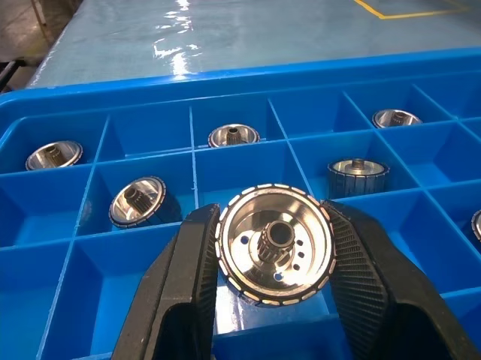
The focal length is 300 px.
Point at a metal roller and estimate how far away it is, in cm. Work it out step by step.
Position in the image: (274, 247)
Edge pixels: (264, 184), (283, 304)
Span in the image = sqrt((283 - 264)^2 + (304 - 184)^2) = 121 px
Physical span ≈ 3.6 cm
Depth = focal length * physical span / span in the image = 300 * 3.6 / 121 = 8.9 cm
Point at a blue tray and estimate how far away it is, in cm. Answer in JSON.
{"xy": [72, 269], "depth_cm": 12.5}
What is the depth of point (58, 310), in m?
0.111
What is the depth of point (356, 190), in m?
0.167
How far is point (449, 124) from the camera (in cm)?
18.3
